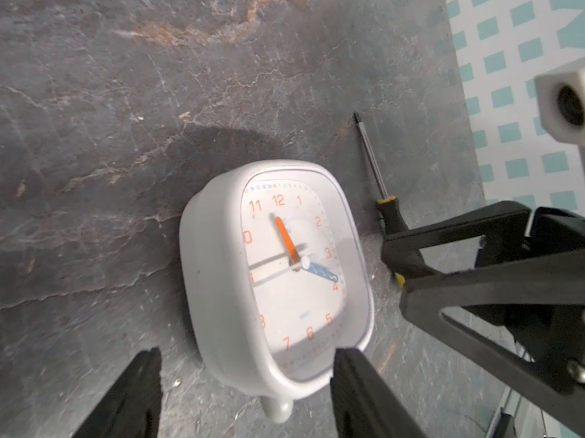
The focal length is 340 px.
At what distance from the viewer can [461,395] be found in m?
0.400

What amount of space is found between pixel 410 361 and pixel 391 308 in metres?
0.051

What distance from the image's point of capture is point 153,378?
0.307 ft

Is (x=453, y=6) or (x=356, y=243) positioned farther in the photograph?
(x=453, y=6)

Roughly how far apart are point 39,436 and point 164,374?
0.046 metres

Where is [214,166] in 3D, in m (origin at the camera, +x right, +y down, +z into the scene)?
(-0.041, -0.026, 0.169)

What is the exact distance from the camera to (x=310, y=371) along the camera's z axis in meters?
0.152

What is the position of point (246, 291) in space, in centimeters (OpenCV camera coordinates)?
(-1.8, 2.5, 12.6)

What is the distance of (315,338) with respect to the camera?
16.5 cm

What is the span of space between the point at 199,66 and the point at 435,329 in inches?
6.60

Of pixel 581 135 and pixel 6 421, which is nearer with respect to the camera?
pixel 6 421

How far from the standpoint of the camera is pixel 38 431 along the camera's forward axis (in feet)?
0.343

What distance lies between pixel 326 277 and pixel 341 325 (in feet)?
0.077

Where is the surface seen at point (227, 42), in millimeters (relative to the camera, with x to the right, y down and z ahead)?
(-38, -96, 183)

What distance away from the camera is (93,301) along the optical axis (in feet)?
0.392

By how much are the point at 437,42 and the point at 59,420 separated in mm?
600

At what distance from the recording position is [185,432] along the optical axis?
0.480ft

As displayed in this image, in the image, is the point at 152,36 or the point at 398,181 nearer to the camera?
the point at 152,36

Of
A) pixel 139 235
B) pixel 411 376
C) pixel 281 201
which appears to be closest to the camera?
pixel 139 235

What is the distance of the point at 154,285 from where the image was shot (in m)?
0.139

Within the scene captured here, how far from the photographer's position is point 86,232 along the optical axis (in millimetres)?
118

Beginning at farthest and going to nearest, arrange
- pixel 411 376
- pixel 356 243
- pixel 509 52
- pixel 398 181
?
pixel 509 52 > pixel 398 181 > pixel 411 376 > pixel 356 243

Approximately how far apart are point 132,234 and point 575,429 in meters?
0.193
